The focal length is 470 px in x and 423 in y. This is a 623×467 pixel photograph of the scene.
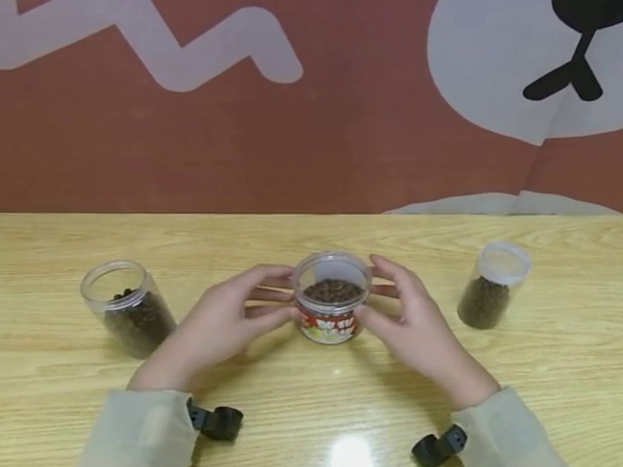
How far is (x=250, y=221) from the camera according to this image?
0.668 meters

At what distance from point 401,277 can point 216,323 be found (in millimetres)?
174

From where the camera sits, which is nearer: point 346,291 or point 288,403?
point 288,403

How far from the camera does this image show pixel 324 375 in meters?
0.506

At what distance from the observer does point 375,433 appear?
45.6 centimetres

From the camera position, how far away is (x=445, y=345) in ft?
1.353

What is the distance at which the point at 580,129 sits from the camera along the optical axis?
526mm

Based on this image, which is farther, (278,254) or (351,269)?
(278,254)

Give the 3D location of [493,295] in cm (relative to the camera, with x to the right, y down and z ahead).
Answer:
(20.5, 7.9, 50.9)

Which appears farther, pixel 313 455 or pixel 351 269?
pixel 351 269

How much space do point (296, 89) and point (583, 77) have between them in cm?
32.1

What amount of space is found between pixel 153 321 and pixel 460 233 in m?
0.392

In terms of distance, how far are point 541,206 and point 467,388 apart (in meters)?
0.383

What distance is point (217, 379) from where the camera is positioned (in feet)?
1.666

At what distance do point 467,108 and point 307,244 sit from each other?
0.915 feet

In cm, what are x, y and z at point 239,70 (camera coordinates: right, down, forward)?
(-7.0, -18.1, 49.7)

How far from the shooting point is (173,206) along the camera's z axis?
0.665 meters

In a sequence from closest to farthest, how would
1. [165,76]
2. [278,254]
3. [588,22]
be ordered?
[588,22] → [165,76] → [278,254]

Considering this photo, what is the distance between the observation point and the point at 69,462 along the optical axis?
1.507ft

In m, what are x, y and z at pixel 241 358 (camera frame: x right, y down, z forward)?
(-0.070, 0.145, 0.521)

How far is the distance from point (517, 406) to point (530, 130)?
354 mm

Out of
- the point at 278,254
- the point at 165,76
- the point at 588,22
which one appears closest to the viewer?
the point at 588,22

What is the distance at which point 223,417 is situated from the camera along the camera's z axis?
45.1 centimetres
